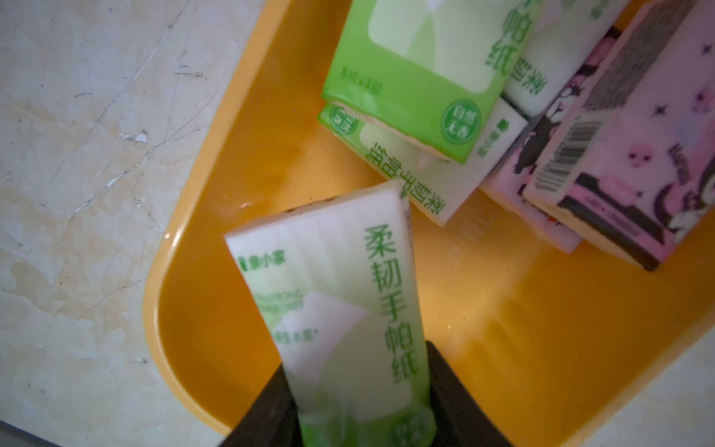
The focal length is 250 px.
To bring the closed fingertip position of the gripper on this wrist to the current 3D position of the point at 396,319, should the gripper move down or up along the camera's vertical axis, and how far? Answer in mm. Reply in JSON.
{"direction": "up", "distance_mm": 28}

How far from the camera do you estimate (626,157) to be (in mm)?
81

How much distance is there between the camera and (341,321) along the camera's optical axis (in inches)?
2.47

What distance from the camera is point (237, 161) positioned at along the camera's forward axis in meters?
0.091

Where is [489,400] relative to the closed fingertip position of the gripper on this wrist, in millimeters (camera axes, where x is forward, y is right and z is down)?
(39, 69, 39)

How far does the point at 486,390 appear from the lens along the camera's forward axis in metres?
0.138

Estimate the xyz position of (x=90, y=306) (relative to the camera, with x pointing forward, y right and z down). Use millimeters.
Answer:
(167, -179, 53)

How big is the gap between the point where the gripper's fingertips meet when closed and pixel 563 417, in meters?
0.090

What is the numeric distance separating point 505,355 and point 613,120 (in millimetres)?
114

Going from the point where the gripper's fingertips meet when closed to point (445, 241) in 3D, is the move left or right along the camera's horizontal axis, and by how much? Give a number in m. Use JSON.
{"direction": "right", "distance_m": 0.051}

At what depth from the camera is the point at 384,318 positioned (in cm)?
6.3

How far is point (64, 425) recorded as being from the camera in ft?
0.621

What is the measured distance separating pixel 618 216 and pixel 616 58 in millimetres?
54

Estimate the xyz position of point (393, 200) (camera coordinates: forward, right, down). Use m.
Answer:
(0.058, 0.008, -0.004)

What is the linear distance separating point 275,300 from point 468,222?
11.9 centimetres

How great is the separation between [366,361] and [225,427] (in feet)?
0.257

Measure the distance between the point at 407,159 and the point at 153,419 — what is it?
9.84 inches

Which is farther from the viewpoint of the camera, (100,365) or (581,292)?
(100,365)

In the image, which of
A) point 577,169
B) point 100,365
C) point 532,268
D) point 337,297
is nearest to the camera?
point 337,297

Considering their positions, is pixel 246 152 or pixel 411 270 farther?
pixel 246 152

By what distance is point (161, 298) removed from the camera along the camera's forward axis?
8.9 centimetres

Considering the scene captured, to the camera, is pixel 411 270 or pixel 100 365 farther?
pixel 100 365

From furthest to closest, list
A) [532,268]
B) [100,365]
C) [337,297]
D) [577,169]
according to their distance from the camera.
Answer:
[100,365] → [532,268] → [577,169] → [337,297]

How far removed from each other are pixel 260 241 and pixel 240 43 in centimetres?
12.2

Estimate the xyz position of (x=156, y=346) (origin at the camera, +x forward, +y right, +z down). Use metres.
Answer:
(0.091, -0.074, 0.043)

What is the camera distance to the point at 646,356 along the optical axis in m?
0.091

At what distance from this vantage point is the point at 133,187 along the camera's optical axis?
0.492ft
